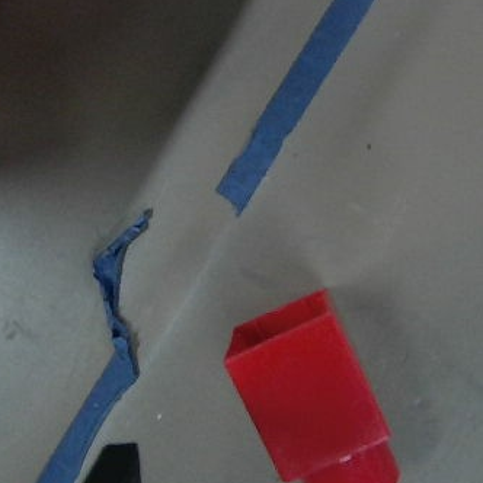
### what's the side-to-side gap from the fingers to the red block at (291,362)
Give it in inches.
Roughly 0.5 inches left.

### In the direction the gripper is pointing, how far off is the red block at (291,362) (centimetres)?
Still 1.5 centimetres.

